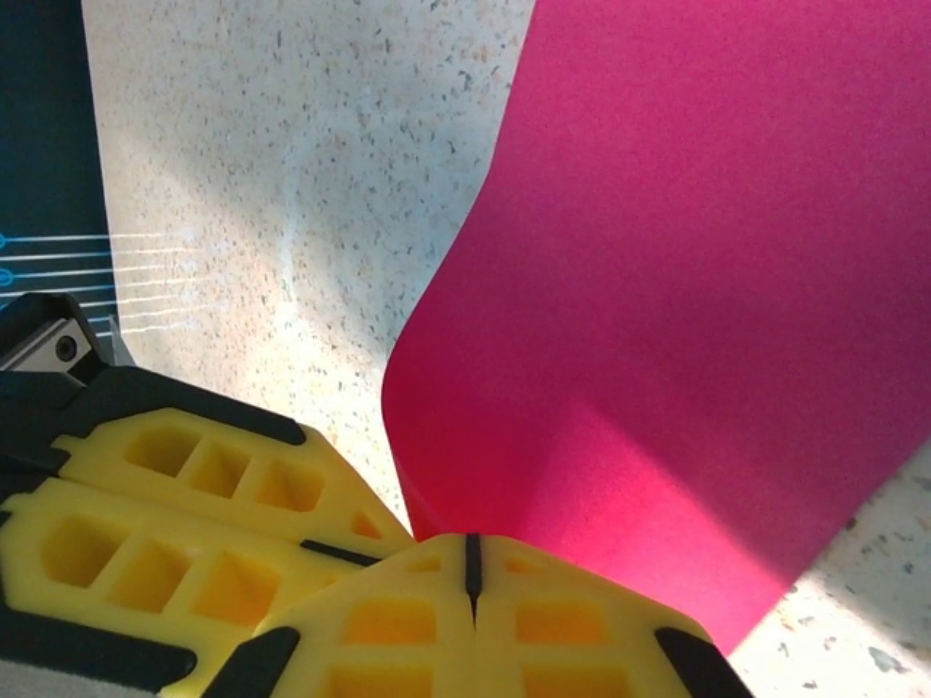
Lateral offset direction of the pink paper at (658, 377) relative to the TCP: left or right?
Looks like right.
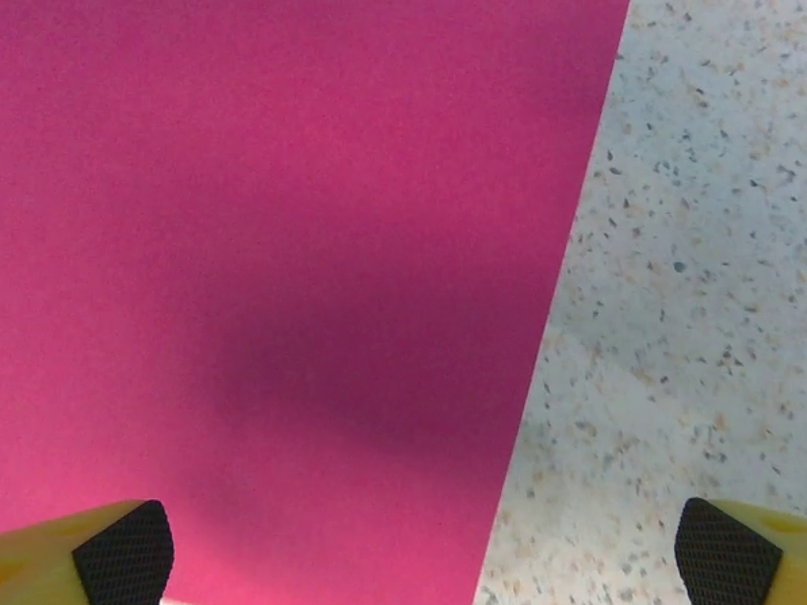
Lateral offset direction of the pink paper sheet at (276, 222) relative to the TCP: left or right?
Looks like left.
